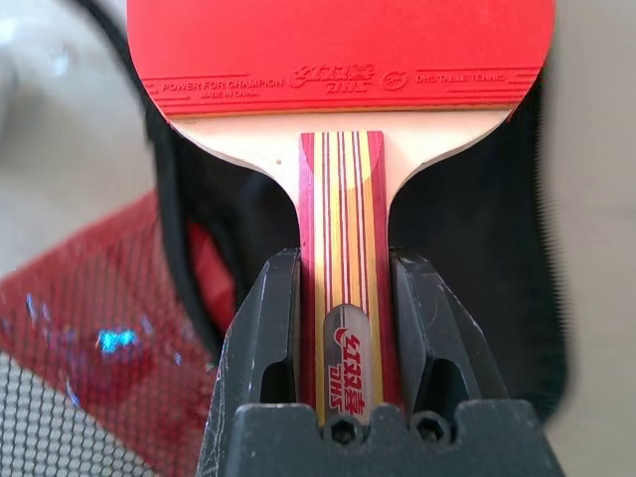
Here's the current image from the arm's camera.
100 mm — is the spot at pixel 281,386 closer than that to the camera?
yes
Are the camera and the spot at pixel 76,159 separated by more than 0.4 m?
no
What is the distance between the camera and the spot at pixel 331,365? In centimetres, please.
10.3 cm
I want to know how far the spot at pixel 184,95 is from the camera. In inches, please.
5.0 in
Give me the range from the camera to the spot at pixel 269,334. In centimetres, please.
8.2 cm
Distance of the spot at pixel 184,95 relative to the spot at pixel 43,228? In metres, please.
0.120 m
